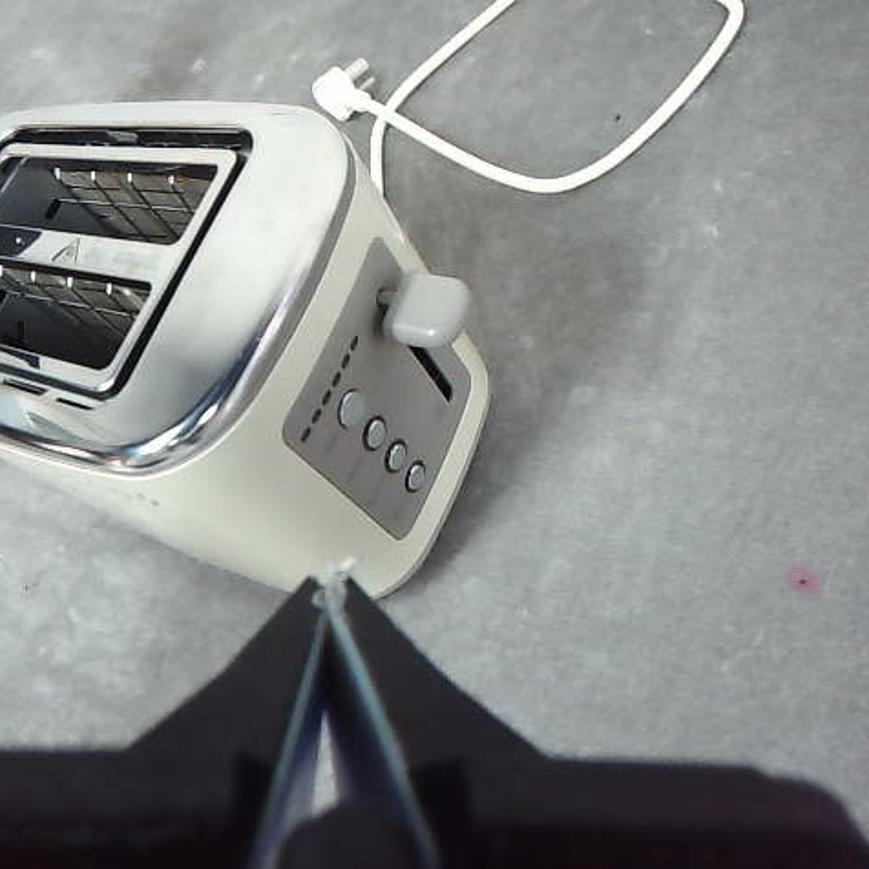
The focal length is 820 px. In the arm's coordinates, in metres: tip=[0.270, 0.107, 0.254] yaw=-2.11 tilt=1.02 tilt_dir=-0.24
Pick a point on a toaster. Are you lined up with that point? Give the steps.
Toaster: at (168, 305)
Spot straight below the gripper: (604, 816)
Offset right in the picture ≈ -0.089 m
Offset up in the picture ≈ 0.139 m
Picture right, in the arm's axes = (cos(yaw), sin(yaw)) = (cos(-2.11), sin(-2.11)) = (-0.513, -0.858)
Picture up, in the arm's axes = (-sin(yaw), cos(yaw)) = (0.858, -0.513)
Move = offset right * picture right + offset up * picture up = -0.089 * (-0.513, -0.858) + 0.139 * (0.858, -0.513) = (0.165, 0.005) m
Goal = tip + move = (0.270, 0.107) + (0.165, 0.005) = (0.435, 0.112) m
Length of the move = sqrt(0.165^2 + 0.005^2) = 0.165 m
Lined up (within 0.02 m)? 0.165 >= 0.02, so no
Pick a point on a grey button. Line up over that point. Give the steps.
Grey button: at (417, 475)
Spot straight below the gripper: (604, 816)
Offset right in the picture ≈ -0.044 m
Offset up in the picture ≈ 0.125 m
Picture right, in the arm's axes = (cos(yaw), sin(yaw)) = (cos(-2.11), sin(-2.11)) = (-0.513, -0.858)
Picture up, in the arm's axes = (-sin(yaw), cos(yaw)) = (0.858, -0.513)
Move = offset right * picture right + offset up * picture up = -0.044 * (-0.513, -0.858) + 0.125 * (0.858, -0.513) = (0.130, -0.026) m
Goal = tip + move = (0.270, 0.107) + (0.130, -0.026) = (0.400, 0.081) m
Length of the move = sqrt(0.130^2 + (-0.026)^2) = 0.133 m
Lined up to begin with (within 0.02 m)? 0.133 >= 0.02, so no
